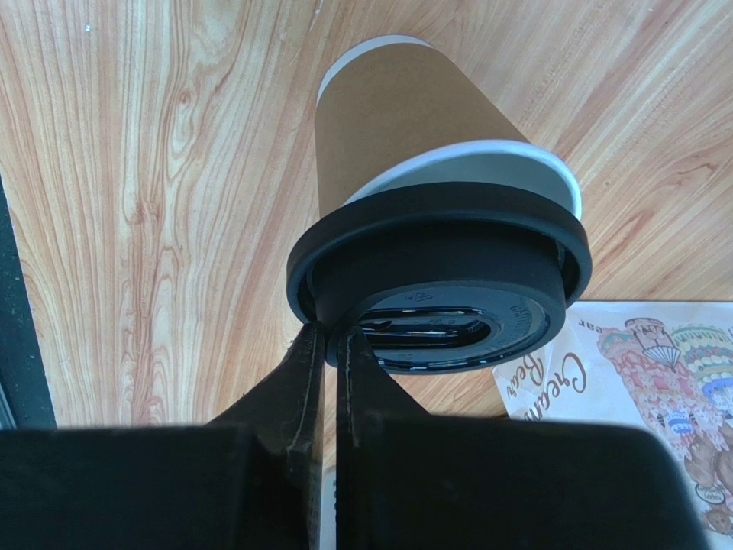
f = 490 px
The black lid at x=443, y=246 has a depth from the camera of 121 mm.
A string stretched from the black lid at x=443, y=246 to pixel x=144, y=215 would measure 177 mm.
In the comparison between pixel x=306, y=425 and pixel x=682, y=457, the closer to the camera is pixel x=306, y=425.
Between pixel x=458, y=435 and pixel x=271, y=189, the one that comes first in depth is pixel x=458, y=435.
